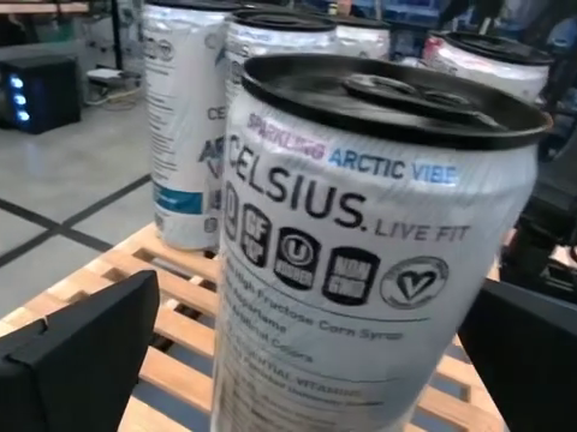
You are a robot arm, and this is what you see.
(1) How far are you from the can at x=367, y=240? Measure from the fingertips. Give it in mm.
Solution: The can at x=367, y=240 is located 57 millimeters from the end effector's fingertips.
